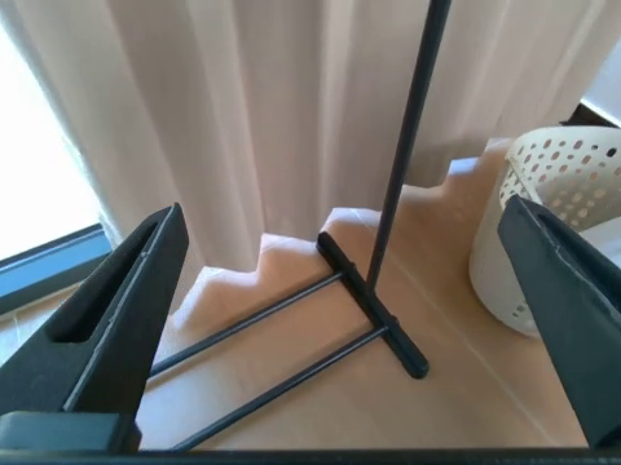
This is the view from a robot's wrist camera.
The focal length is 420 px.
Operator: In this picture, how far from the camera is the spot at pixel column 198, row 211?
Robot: about 0.811 m
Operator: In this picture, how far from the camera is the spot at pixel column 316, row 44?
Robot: about 0.661 m
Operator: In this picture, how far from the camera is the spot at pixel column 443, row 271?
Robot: about 1.038 m
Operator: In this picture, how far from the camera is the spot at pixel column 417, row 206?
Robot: about 1.173 m
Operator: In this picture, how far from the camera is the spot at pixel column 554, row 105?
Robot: about 1.285 m
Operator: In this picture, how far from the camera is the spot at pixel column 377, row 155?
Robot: about 0.984 m
